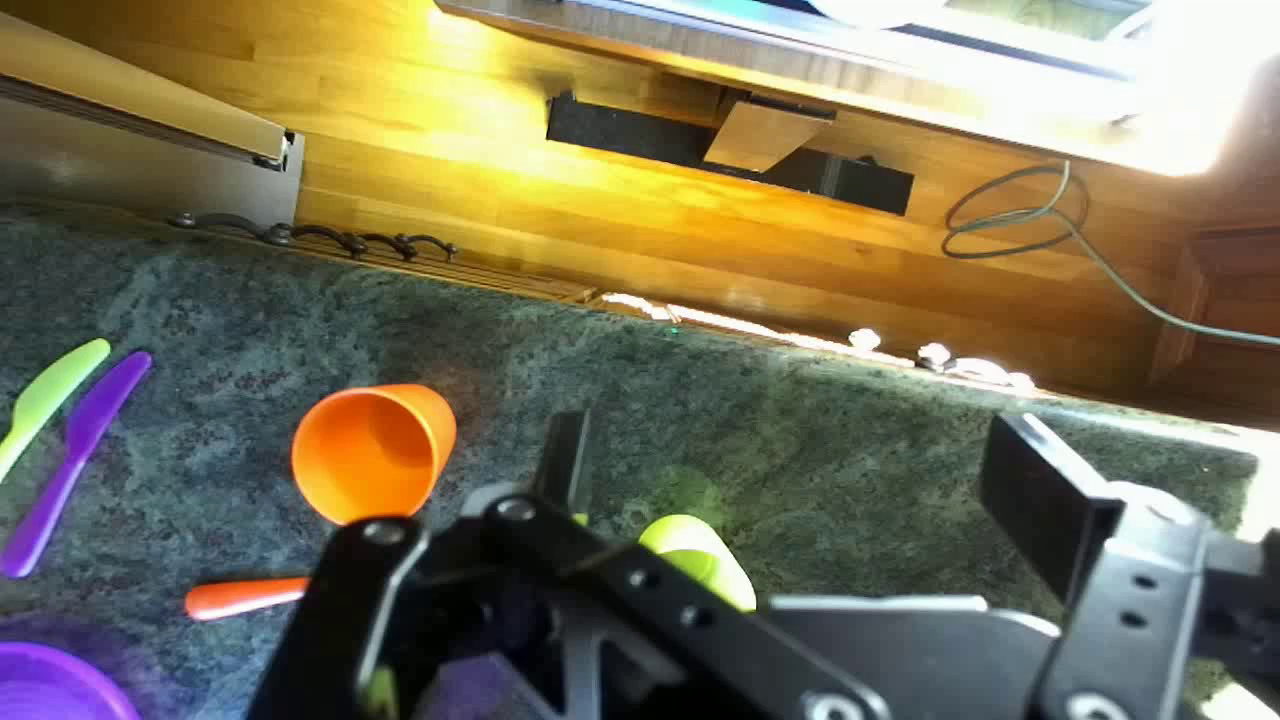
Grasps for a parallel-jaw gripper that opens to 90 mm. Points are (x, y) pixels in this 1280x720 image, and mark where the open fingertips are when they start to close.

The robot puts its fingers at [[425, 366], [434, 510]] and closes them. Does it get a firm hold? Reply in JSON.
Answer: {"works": true}

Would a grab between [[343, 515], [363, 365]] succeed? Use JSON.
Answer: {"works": true}

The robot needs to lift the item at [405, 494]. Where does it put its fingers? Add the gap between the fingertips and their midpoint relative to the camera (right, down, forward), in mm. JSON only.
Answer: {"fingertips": [[352, 376], [439, 499]], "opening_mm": 90, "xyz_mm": [-150, 45, 441]}

